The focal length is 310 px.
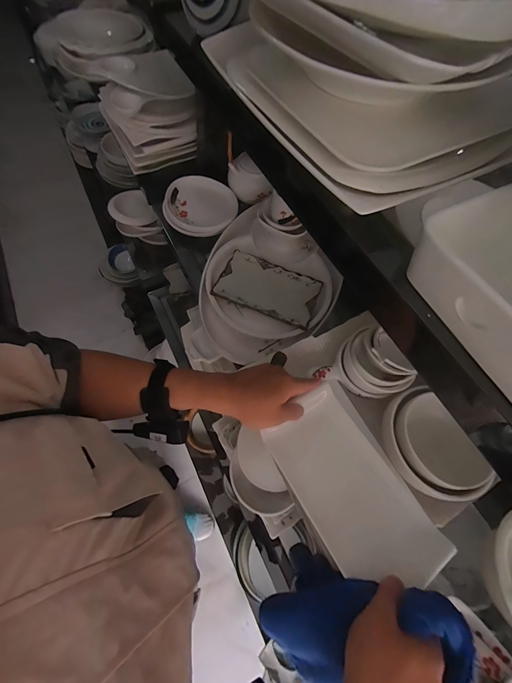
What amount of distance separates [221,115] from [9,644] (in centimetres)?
87.9

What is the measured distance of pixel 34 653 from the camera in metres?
0.17

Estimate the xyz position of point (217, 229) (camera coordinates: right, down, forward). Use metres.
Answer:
(-0.088, -0.260, 0.680)

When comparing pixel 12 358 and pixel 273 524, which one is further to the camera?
pixel 273 524

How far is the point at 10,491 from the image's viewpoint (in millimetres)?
201

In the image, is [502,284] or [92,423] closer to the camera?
[502,284]

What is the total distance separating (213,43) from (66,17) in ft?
3.90

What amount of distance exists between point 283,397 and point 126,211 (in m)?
0.97

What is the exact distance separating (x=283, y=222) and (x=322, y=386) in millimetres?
341

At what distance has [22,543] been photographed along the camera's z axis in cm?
19.1

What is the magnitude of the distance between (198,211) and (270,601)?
745 millimetres

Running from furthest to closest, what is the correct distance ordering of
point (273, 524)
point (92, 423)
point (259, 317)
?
point (273, 524)
point (259, 317)
point (92, 423)

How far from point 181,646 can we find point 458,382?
632 mm

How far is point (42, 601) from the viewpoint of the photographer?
18.9 cm

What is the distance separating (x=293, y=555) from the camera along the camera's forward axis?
50.8 cm

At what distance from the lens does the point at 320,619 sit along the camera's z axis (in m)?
0.40

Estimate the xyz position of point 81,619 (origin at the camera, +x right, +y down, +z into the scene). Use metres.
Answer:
(-0.110, 0.172, 0.205)

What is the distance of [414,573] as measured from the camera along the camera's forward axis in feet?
1.22

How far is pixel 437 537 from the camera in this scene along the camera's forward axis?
399 mm

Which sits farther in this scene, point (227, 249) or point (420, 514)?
point (227, 249)

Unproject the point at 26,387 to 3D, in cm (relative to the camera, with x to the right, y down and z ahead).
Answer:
(-20.4, 3.9, 27.2)

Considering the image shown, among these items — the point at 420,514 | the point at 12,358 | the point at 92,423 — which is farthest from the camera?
the point at 420,514

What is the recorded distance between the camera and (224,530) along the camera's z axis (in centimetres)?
227.2
